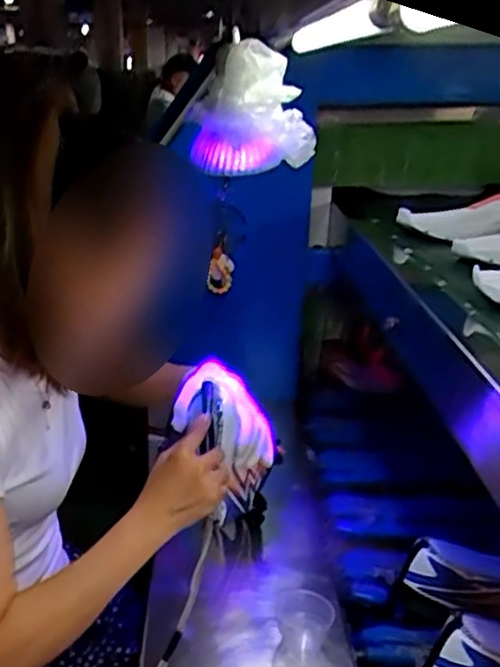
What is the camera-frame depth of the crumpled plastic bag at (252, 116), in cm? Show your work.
Edge pixels: (250, 38), (250, 175)
True size across the view ≈ 15.1 cm
Size in the image = 175 - 38 = 137 px
Focal length ≈ 680 px
Depth = focal length × true size / size in the image = 680 × 15.1 / 137 = 74.9 cm
